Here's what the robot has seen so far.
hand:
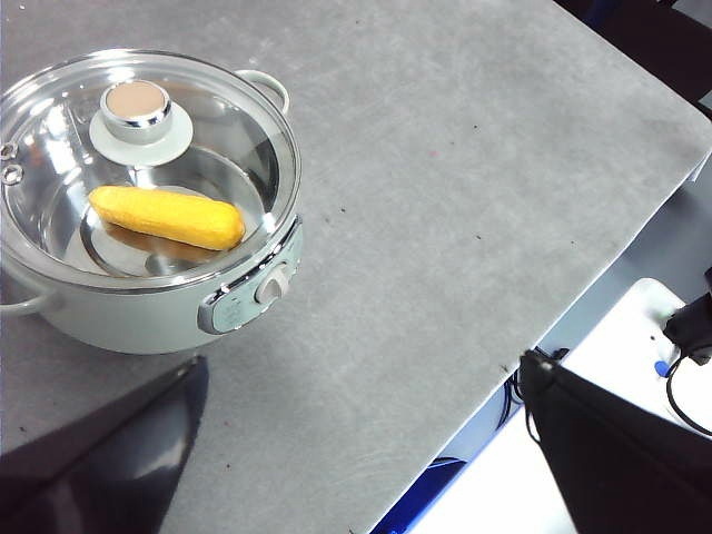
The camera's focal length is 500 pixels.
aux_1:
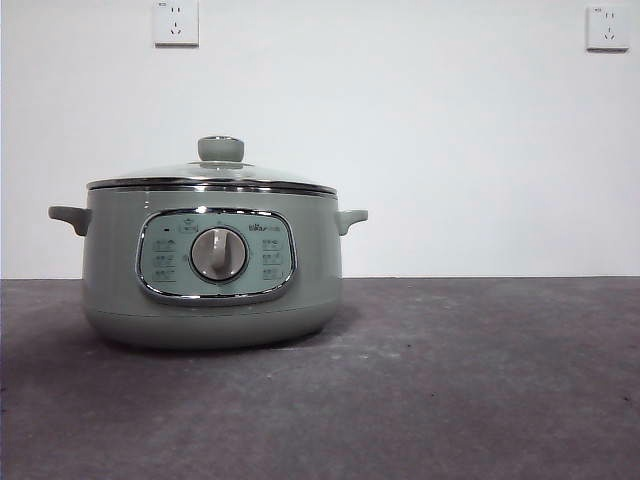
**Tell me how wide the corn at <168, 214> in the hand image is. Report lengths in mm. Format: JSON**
{"result_mm": 40}

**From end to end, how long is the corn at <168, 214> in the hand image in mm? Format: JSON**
{"result_mm": 132}

